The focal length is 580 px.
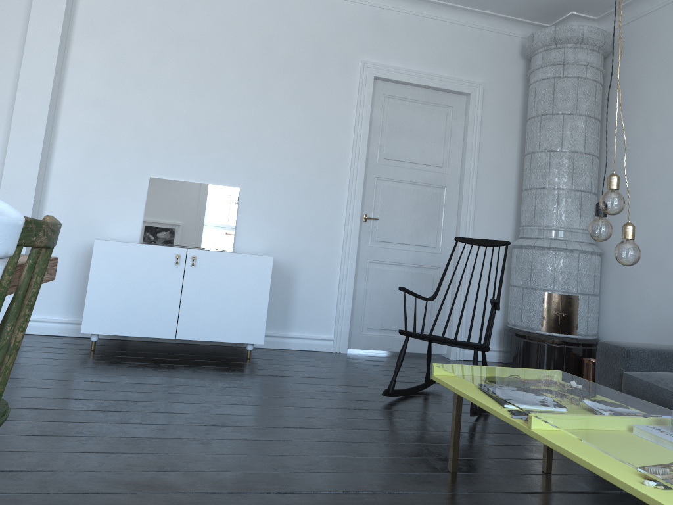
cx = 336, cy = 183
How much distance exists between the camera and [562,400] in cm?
765

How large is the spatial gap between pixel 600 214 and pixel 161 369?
2.71 metres

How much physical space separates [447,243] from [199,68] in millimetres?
2598

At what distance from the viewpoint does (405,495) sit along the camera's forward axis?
2008 mm

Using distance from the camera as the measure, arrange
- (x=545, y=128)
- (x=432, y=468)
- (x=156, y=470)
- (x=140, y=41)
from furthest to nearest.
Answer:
(x=545, y=128) > (x=140, y=41) > (x=432, y=468) > (x=156, y=470)

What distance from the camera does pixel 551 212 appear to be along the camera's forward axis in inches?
186

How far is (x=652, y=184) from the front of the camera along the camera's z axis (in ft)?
14.5

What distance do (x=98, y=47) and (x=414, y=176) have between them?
279 centimetres

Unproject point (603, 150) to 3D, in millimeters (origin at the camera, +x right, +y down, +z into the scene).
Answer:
(2315, -282, 5015)

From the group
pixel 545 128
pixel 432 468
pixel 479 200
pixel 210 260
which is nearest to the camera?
pixel 432 468

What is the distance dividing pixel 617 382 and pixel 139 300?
2919 mm

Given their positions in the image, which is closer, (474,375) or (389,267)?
(389,267)

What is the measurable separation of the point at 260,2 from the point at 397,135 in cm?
162

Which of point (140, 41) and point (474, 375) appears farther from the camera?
point (474, 375)

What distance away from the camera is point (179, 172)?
4558mm

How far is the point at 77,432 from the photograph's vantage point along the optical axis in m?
2.29

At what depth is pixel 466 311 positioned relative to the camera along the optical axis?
503cm

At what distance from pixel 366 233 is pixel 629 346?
7.79ft

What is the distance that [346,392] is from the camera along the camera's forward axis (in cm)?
341

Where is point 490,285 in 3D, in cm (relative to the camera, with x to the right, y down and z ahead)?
(137, 91, 515)

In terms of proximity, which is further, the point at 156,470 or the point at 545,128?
the point at 545,128

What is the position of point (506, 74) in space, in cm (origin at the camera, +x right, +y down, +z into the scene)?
(158, -101, 538)

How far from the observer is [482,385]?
7.54 metres
